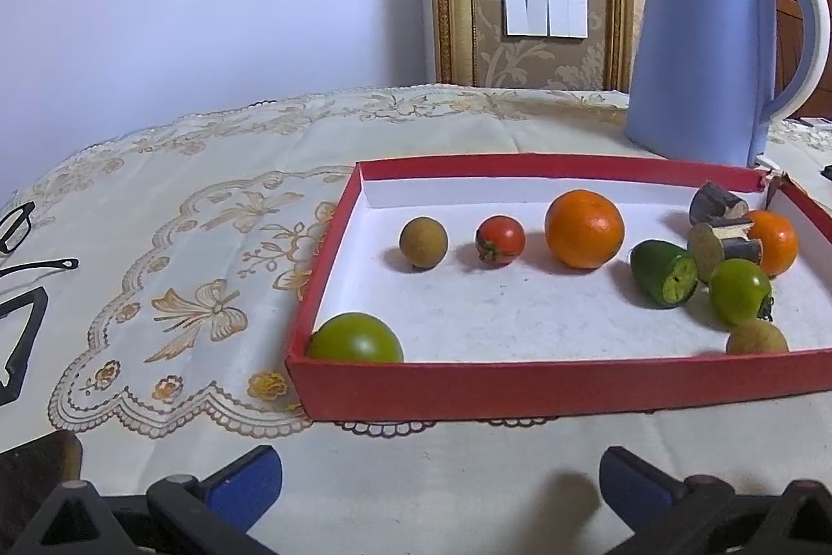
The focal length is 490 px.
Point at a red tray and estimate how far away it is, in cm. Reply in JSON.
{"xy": [532, 336], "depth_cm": 21.6}
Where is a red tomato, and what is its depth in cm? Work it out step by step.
Pixel: (499, 236)
Opposite edges: (475, 240), (525, 240)
Apparent size = 525 - 475 = 50 px
True size ≈ 2.6 cm
Depth = focal length × true size / apparent size = 490 × 2.6 / 50 = 25.5 cm
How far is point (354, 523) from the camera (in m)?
0.150
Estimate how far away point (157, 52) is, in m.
0.712
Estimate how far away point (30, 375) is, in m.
0.208
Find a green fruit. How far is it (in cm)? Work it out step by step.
Pixel: (352, 336)
Opposite edges: (312, 335), (396, 338)
Apparent size = √((396 - 312)² + (338 - 335)²) = 84 px
True size ≈ 3.2 cm
Depth = focal length × true size / apparent size = 490 × 3.2 / 84 = 18.7 cm
